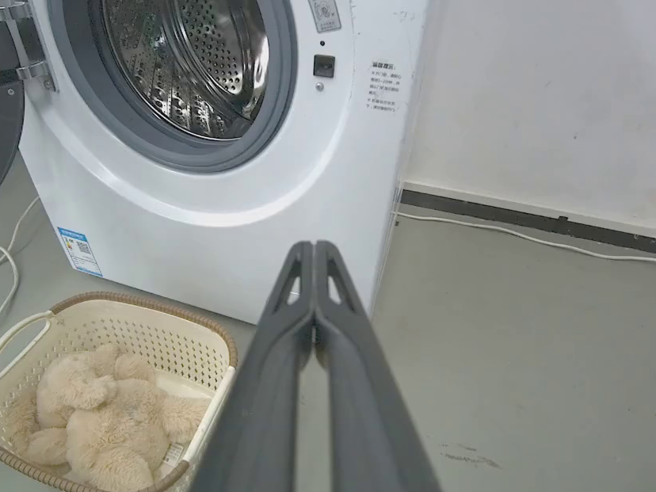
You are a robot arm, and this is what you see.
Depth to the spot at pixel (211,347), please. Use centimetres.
around 55.8 centimetres
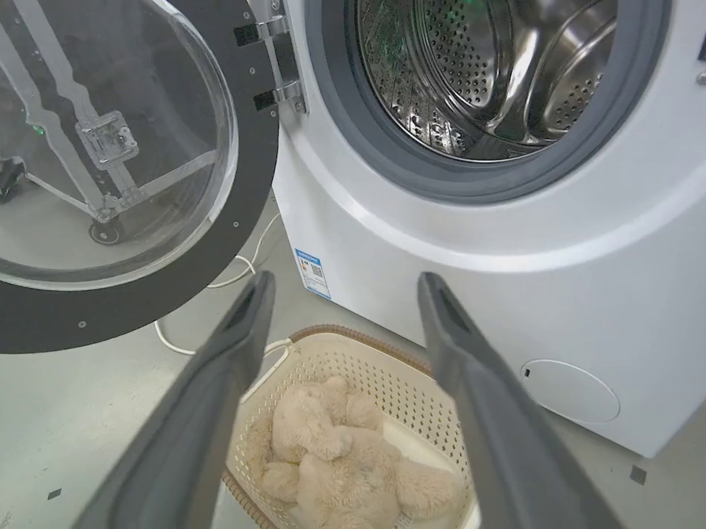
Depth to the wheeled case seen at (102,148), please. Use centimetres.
around 35.8 centimetres
